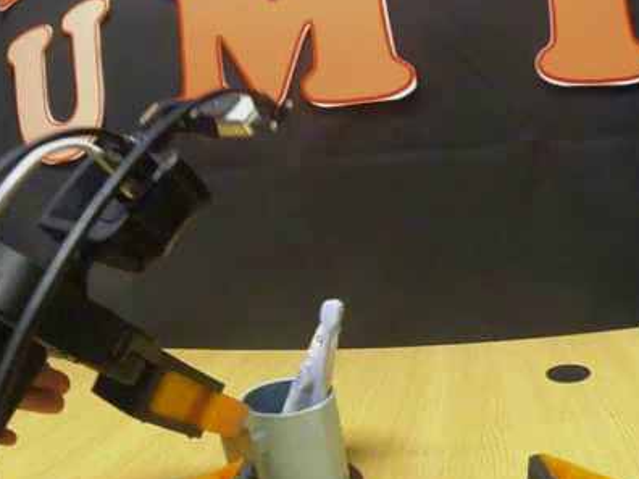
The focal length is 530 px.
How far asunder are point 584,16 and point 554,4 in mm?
44

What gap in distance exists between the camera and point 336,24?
63.1 centimetres

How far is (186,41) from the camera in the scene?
0.70 m

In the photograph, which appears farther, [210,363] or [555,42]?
[210,363]

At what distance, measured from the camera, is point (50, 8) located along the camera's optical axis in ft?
2.56

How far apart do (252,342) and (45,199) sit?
0.47 m

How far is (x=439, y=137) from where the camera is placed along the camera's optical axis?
62.4cm

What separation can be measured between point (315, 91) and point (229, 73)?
0.440 ft

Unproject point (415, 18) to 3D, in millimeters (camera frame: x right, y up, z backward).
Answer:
(116, 324, -599)

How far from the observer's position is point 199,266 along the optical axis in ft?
2.50

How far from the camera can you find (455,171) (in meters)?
0.63

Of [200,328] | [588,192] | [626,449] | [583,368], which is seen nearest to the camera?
[626,449]

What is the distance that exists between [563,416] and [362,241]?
36.9 cm

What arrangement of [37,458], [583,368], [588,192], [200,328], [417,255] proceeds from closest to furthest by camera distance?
[37,458]
[583,368]
[588,192]
[417,255]
[200,328]

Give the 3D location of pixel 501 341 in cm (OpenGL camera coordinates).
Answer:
(24.1, -15.6, -64.7)

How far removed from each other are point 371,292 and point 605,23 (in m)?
0.52

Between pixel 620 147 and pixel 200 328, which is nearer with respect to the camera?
pixel 620 147

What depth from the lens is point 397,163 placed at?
2.123 feet

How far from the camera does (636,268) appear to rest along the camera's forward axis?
57.7 cm

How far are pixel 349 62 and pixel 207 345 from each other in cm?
52.1

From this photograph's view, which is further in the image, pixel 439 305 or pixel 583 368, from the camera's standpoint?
pixel 439 305

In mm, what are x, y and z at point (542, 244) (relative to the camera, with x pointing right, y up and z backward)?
(283, -7, -611)

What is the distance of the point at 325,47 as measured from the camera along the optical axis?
64.2 centimetres
